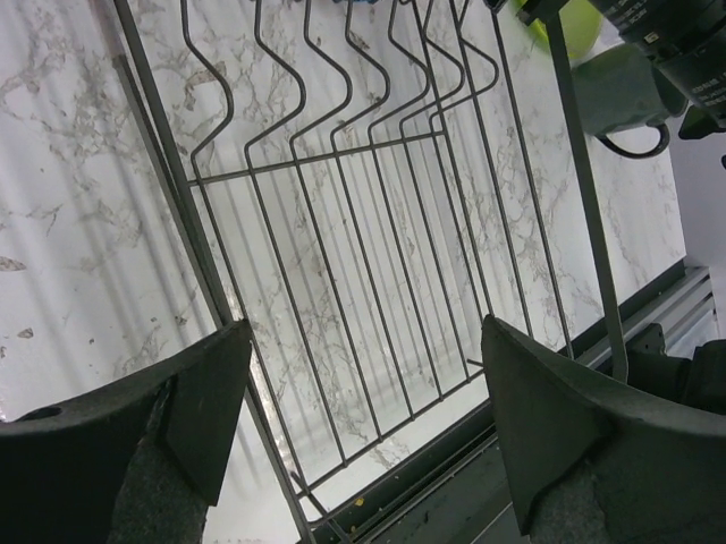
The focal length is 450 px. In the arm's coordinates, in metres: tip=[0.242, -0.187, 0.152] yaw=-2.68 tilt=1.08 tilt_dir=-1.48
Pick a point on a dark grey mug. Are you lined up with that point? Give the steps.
Dark grey mug: at (624, 95)
Spot straight below the gripper: (232, 321)
Gap right in the image ~ 0.365 m
Gap up in the image ~ 0.218 m
Image right, in the arm's axes = (cos(yaw), sin(yaw)) = (cos(-2.68), sin(-2.68)) = (-0.895, -0.445)
Image up, in the arm's axes = (-sin(yaw), cos(yaw)) = (0.445, -0.895)
Move = gap right * image right + gap up * image up = 0.365 * (-0.895, -0.445) + 0.218 * (0.445, -0.895) = (-0.230, -0.358) m
New position = tip + move = (0.242, -0.187) + (-0.230, -0.358) = (0.012, -0.545) m
Length of the move = sqrt((-0.230)**2 + (-0.358)**2) = 0.426 m
Lined up (within 0.02 m)? 0.426 >= 0.02, so no
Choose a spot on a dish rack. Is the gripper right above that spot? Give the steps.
Dish rack: at (342, 235)
Spot straight below the gripper: (232, 321)
Gap right in the image ~ 0.076 m
Gap up in the image ~ 0.059 m
Image right, in the arm's axes = (cos(yaw), sin(yaw)) = (cos(-2.68), sin(-2.68)) = (-0.895, -0.445)
Image up, in the arm's axes = (-sin(yaw), cos(yaw)) = (0.445, -0.895)
Move = gap right * image right + gap up * image up = 0.076 * (-0.895, -0.445) + 0.059 * (0.445, -0.895) = (-0.042, -0.087) m
New position = tip + move = (0.242, -0.187) + (-0.042, -0.087) = (0.200, -0.274) m
Length of the move = sqrt((-0.042)**2 + (-0.087)**2) = 0.097 m
Lined up (within 0.02 m)? 0.097 >= 0.02, so no
